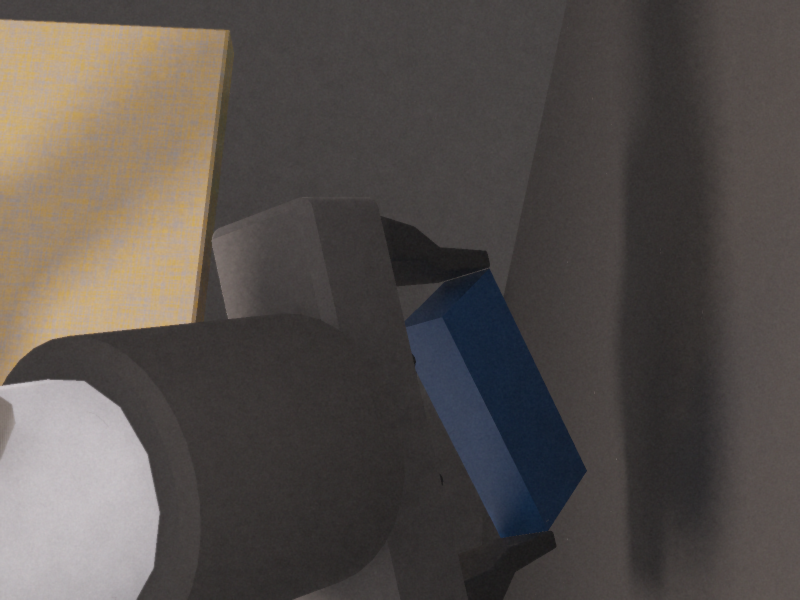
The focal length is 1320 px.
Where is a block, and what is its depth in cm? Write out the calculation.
Position in the image: (494, 404)
Endpoints: (438, 288), (551, 524)
Size in pixels = sqrt((551 - 438)^2 + (524 - 288)^2) = 262 px
Actual size ≈ 8.3 cm
Depth = focal length * actual size / size in pixels = 1320 * 8.3 / 262 = 41.8 cm
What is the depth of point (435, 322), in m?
0.398
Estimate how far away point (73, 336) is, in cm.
28.7
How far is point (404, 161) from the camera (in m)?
1.474
